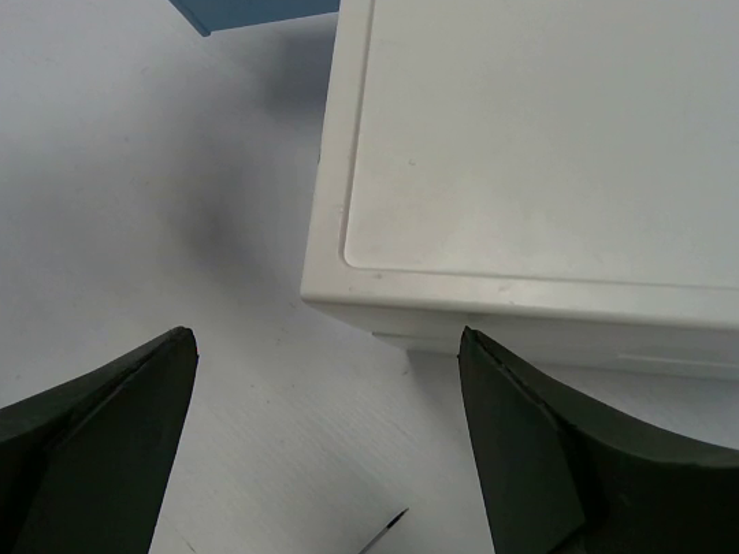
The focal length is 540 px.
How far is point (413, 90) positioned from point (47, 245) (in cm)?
32.8

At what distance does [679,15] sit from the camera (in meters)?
0.139

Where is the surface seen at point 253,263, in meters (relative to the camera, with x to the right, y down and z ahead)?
(-0.072, -0.008, 0.329)

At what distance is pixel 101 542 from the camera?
0.300ft

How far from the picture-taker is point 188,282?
0.336 meters

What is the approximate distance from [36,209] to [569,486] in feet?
1.364

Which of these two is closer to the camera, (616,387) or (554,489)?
(554,489)

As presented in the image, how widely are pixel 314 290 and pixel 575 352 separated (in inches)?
4.41

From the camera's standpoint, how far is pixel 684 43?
137 mm

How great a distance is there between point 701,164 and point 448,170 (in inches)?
2.36

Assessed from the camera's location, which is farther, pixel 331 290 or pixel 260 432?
pixel 260 432

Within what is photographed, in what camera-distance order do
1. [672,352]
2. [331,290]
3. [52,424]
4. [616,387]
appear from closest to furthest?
[52,424] < [331,290] < [672,352] < [616,387]

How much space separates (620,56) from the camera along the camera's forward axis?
0.460 ft

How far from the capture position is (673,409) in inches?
10.22

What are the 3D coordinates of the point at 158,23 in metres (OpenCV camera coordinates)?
(-0.158, -0.189, 0.393)

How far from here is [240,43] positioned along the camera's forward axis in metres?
0.370

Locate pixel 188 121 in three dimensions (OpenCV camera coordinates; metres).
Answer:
(-0.125, -0.108, 0.365)

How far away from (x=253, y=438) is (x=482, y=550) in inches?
5.33

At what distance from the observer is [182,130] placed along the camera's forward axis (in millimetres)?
364

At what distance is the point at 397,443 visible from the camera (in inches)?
11.21

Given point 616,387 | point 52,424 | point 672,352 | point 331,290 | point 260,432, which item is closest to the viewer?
point 52,424

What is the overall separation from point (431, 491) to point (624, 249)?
0.189 m

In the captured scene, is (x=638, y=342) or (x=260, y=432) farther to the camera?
(x=260, y=432)
